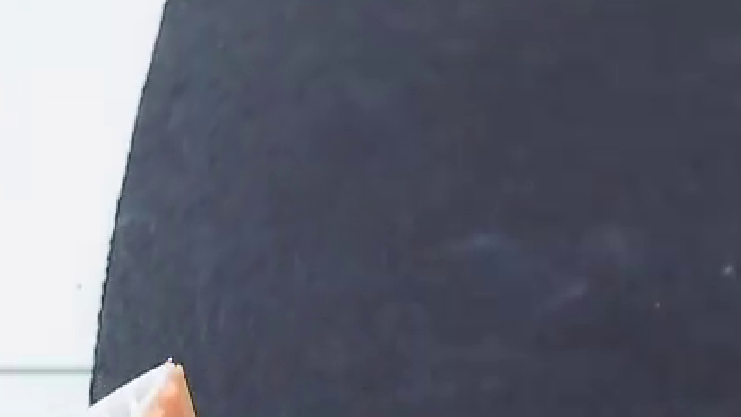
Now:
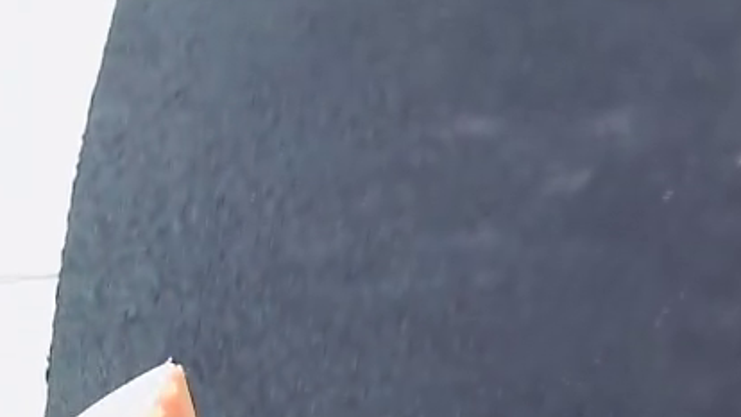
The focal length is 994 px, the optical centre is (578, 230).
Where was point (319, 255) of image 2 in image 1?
[338, 362]
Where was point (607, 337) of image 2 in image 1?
out of view
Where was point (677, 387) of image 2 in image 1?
out of view
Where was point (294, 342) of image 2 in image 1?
out of view
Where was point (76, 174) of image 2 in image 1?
[105, 277]
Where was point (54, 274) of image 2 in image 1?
[88, 370]
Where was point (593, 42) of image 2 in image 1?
[589, 161]
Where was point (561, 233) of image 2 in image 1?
[560, 343]
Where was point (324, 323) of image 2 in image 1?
out of view
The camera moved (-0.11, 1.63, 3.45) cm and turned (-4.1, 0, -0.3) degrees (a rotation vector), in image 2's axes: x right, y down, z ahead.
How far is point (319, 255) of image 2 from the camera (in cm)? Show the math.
Match in image 1: (338, 362)
Lens distortion: too large to triangulate
Estimated depth ≈ 37.1 cm
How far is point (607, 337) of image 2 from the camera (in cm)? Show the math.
Match in image 1: out of view, so can't triangulate
Estimated depth ≈ 36.0 cm
